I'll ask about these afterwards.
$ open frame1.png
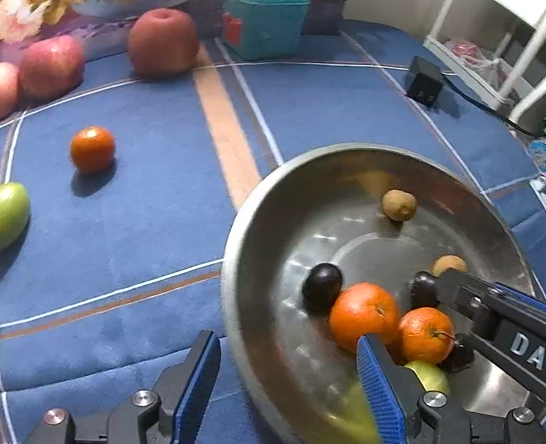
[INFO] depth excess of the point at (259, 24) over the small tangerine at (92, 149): 10 cm.
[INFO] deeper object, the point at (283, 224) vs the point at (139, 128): The point at (139, 128).
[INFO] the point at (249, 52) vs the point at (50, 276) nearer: The point at (50, 276).
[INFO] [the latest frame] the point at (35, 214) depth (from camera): 19 cm.
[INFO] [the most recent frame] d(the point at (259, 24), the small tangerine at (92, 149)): 22 cm.
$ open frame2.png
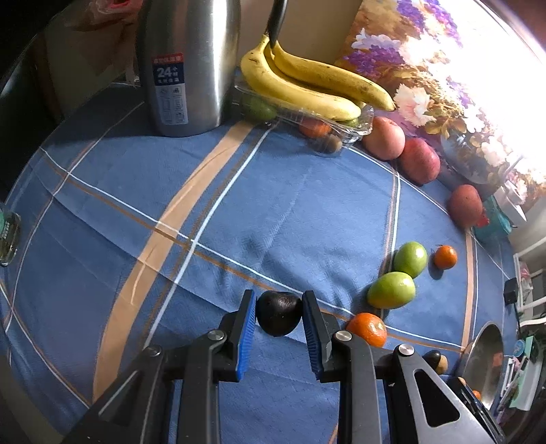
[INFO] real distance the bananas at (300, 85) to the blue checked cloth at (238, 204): 19 cm.
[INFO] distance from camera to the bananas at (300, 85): 22 cm.
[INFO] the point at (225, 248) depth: 18 cm.
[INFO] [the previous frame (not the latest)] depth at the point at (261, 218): 18 cm.
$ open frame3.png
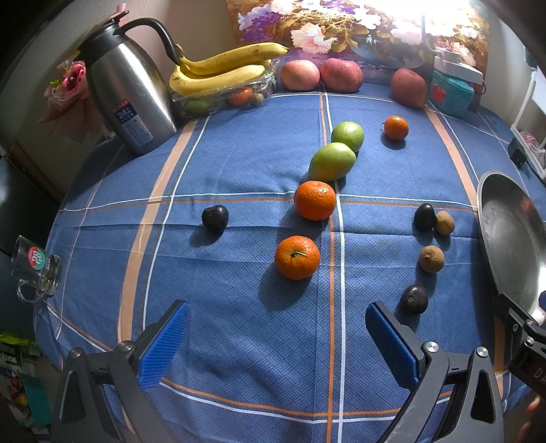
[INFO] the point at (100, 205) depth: 27 cm.
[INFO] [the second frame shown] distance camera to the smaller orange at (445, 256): 21 cm.
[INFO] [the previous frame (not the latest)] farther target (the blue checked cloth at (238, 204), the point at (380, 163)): The point at (380, 163).
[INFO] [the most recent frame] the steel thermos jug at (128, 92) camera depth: 20 cm.
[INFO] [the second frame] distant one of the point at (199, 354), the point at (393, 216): The point at (393, 216).
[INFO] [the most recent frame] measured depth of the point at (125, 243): 22 cm.
